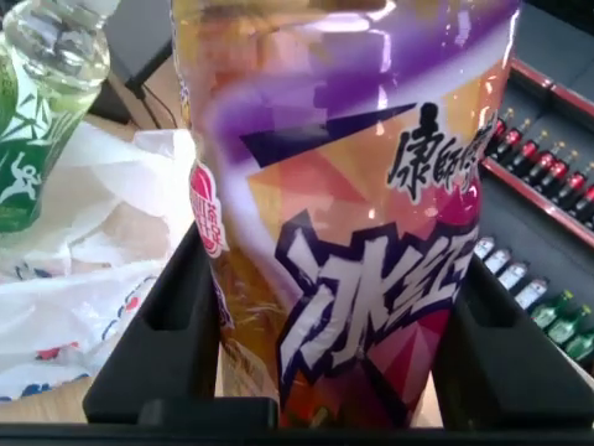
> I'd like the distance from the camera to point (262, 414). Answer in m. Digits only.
0.060
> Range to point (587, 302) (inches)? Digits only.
67.9
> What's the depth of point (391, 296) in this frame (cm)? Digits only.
7.3
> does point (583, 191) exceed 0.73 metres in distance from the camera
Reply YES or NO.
YES
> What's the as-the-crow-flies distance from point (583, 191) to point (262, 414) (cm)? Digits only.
194.5
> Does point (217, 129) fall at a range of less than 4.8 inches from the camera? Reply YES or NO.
YES
